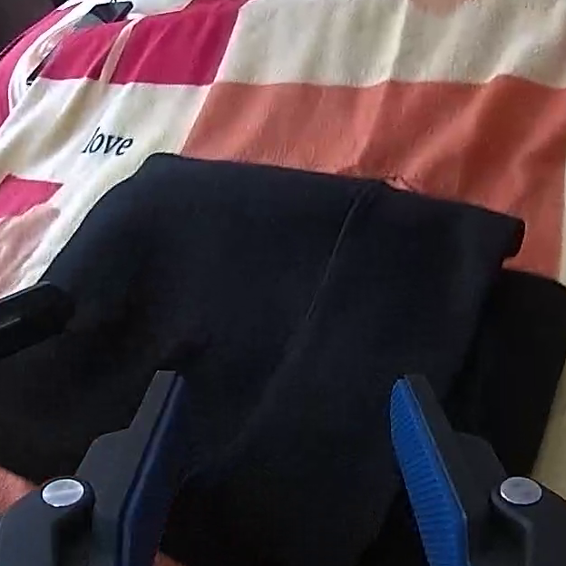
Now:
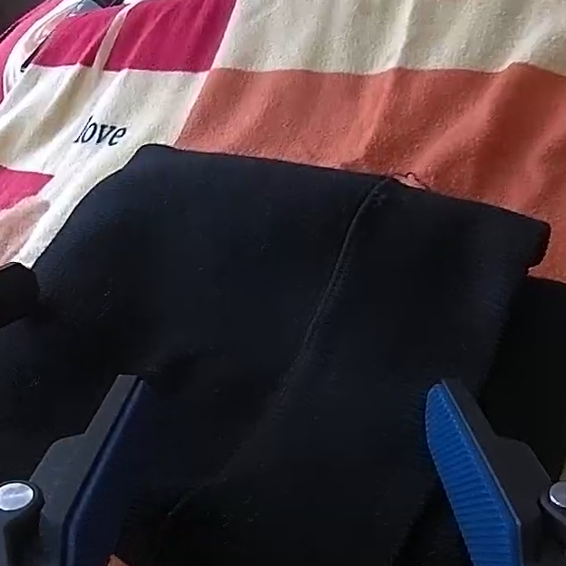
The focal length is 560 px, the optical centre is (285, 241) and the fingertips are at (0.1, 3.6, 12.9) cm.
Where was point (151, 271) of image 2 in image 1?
[163, 269]
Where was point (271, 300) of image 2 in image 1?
[272, 294]
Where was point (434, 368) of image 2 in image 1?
[413, 354]
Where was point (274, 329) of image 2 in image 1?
[274, 320]
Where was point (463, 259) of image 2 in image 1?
[444, 255]
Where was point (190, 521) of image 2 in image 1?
[199, 495]
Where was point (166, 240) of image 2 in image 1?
[173, 242]
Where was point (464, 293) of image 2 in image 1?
[446, 282]
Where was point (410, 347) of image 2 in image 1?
[393, 335]
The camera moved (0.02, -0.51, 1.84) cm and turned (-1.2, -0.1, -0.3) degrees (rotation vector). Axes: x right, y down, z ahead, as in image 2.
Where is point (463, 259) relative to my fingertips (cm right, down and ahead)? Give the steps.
In image 1: (444, 255)
Lens distortion: small
With the camera's turn undone = (444, 255) rotated by (1.2, 0.1, 0.3) degrees = (445, 244)
Shift in x = 445 - 463 = -18 px
Pixels from centre = 445 - 285 = 160 px
Depth = (focal length · move right - pixels from centre · move ahead) / shift = (560 · 0.02 - 160 · 1.84) / (-18) = (11.2 - 294.4) / (-18) = -283.2 / (-18) = 15.7 cm
Right of the camera ≈ 5.2 cm
Down from the camera ≈ 0.5 cm
From the fingertips = (right, down, depth) - fingertips = (5.2, 0.5, 15.7) - (0.1, 3.6, 12.9) = (5.1, -3.1, 2.8) cm
Would closing now pinch that exact spot? no
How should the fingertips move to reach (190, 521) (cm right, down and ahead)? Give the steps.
In image 1: (199, 495)
Lens distortion: too large to triangulate
Depth ≈ 12.8 cm
Right of the camera ≈ -2.4 cm
Down from the camera ≈ 7.1 cm
From the fingertips = (right, down, depth) - fingertips = (-2.4, 7.1, 12.8) - (0.1, 3.6, 12.9) = (-2.5, 3.5, -0.1) cm
Would closing now pinch that exact spot? no
